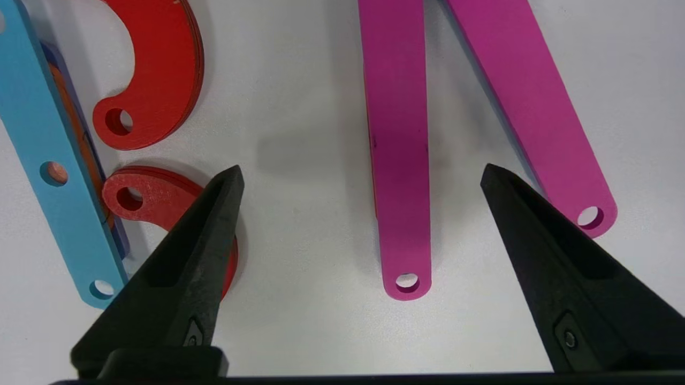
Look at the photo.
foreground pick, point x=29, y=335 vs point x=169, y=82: point x=169, y=82
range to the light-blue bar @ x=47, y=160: 4.8 in
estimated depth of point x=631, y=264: 5.9 in
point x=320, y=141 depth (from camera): 5.2 in
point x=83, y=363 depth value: 2.4 in
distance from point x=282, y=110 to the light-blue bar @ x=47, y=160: 3.4 in
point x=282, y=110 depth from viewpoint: 5.0 in
